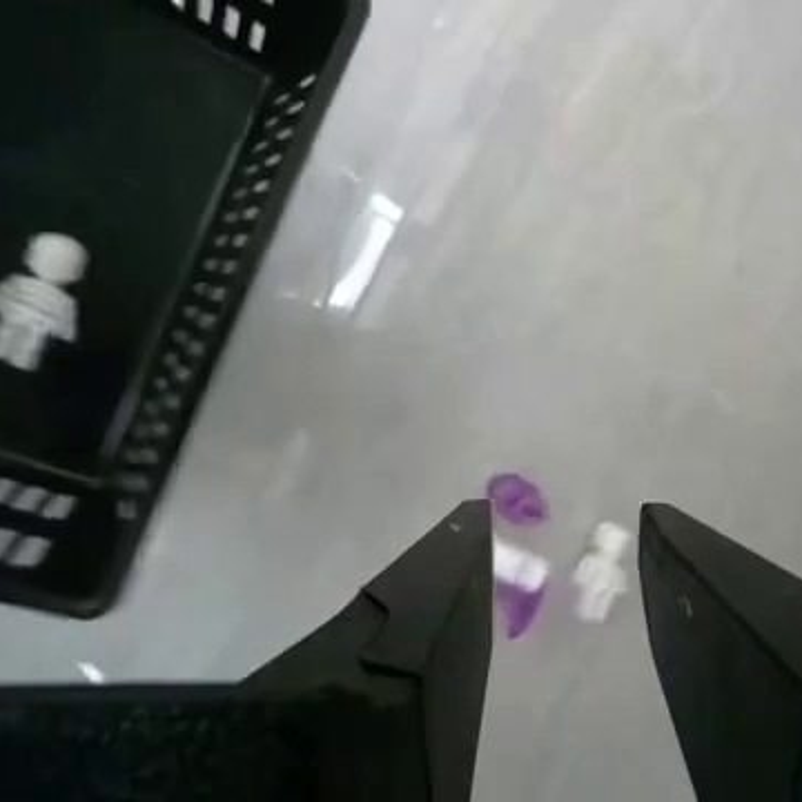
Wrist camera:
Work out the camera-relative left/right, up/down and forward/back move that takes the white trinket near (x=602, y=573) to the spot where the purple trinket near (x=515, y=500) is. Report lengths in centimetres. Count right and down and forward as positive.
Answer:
(-3.2, -2.9, -1.4)
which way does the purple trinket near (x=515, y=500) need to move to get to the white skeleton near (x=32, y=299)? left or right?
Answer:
left
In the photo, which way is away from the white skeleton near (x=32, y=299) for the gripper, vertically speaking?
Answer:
down
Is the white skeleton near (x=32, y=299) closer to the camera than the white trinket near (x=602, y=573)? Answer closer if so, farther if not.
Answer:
closer
